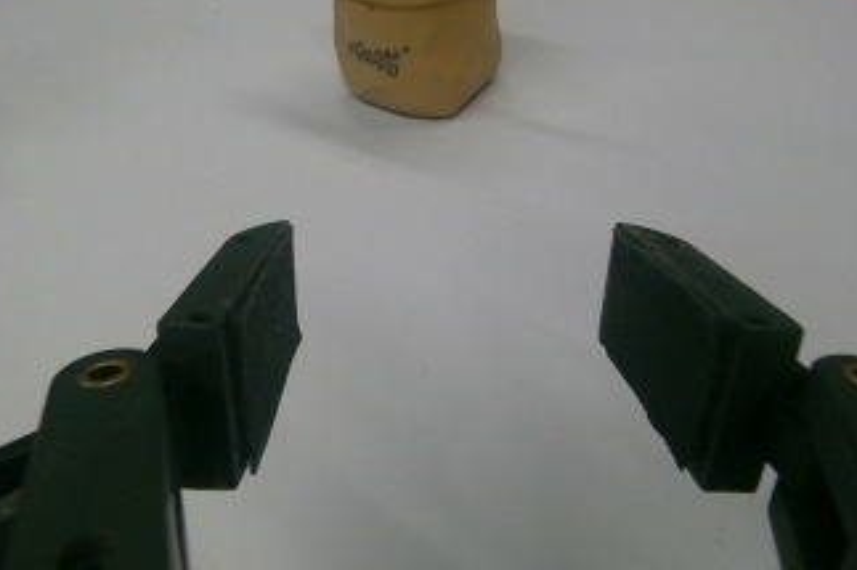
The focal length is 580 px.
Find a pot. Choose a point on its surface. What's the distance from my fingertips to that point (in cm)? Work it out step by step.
Where the fingertips would meet: pixel (450, 285), depth ≈ 11.2 cm
Pot: pixel (417, 25), depth ≈ 25.1 cm
Ahead = object depth - fingertip depth = 25.1 - 11.2 = 13.9 cm
Right of the fingertips ≈ -0.3 cm
Down from the fingertips ≈ -10.5 cm
Distance = √(ahead² + right² + down²) = √(13.9² + (-0.3)² + (-10.5)²) = 17.4 cm
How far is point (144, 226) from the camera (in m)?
0.263
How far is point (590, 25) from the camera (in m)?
0.336
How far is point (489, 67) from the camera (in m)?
0.284
